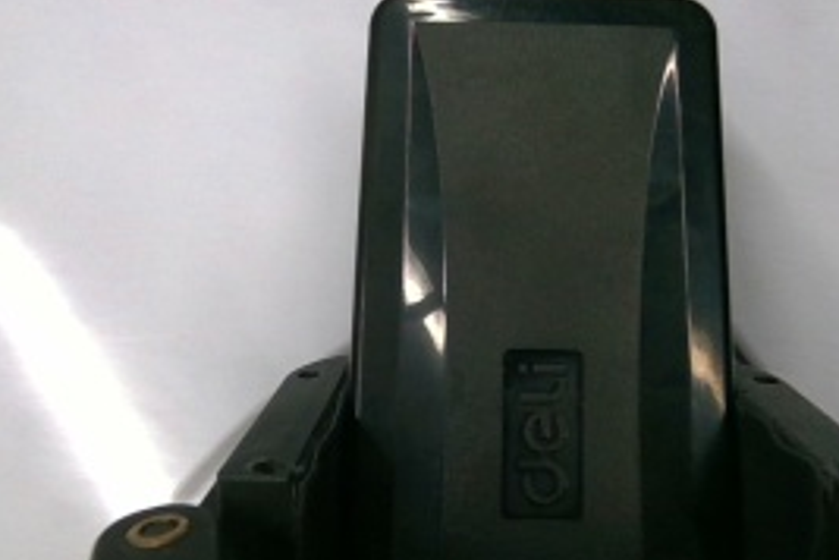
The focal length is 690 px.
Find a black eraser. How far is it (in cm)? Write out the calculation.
Location: (545, 369)
Edge pixels: (356, 360), (724, 360)
Apparent span = 724 − 356 = 368 px
Actual span ≈ 4.2 cm
Distance = focal length × actual span / apparent span = 690 × 4.2 / 368 = 7.9 cm
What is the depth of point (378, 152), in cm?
8.2
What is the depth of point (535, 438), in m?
0.076
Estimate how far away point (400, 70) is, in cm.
8.3
